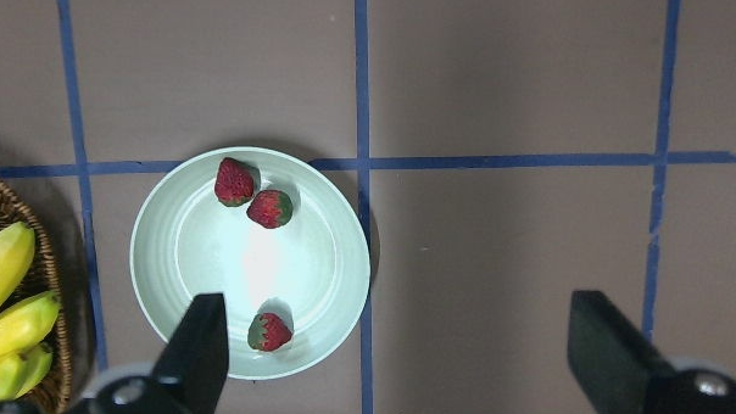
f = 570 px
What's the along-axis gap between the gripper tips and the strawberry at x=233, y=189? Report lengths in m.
~0.285 metres
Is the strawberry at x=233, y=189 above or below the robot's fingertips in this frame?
above
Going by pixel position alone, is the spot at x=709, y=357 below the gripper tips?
yes
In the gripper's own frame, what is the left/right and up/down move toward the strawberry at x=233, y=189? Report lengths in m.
0.114 metres left, 0.042 metres down
